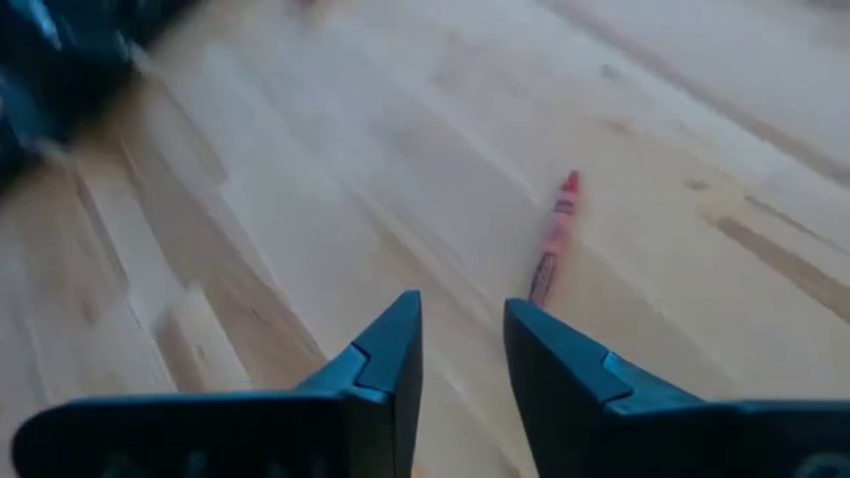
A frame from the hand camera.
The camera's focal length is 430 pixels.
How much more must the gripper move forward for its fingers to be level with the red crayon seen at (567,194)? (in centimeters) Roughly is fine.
11 cm.
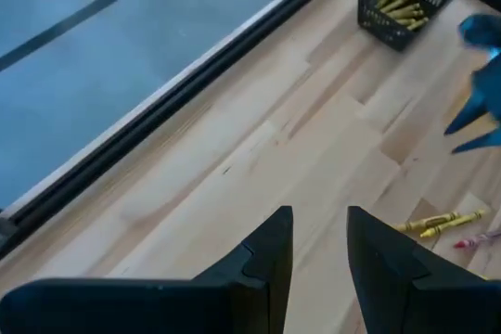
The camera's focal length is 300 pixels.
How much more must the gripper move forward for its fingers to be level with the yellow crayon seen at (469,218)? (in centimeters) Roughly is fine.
23 cm.
